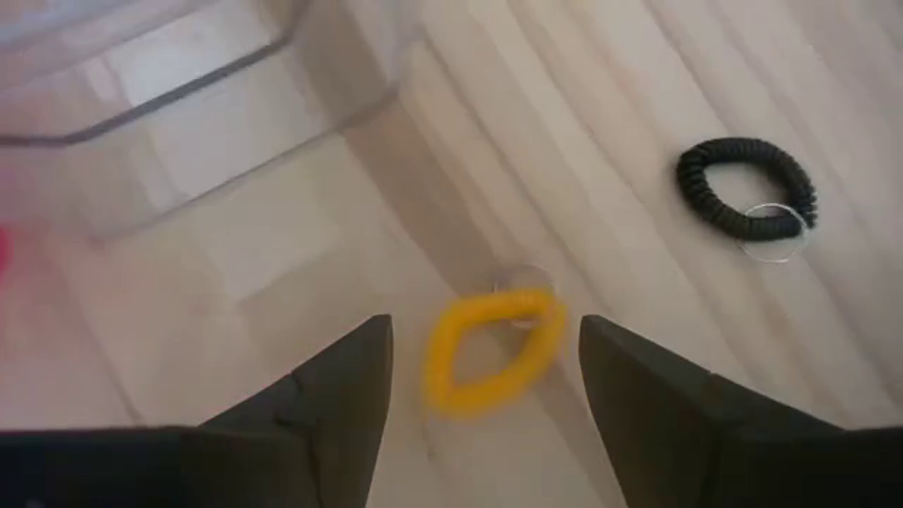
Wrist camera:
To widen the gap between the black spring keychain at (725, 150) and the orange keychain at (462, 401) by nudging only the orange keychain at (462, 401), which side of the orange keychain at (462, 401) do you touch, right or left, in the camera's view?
Right.
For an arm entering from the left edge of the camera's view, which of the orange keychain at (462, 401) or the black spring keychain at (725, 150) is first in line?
The orange keychain.
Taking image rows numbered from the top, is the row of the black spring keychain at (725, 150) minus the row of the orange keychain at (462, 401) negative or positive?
Negative.
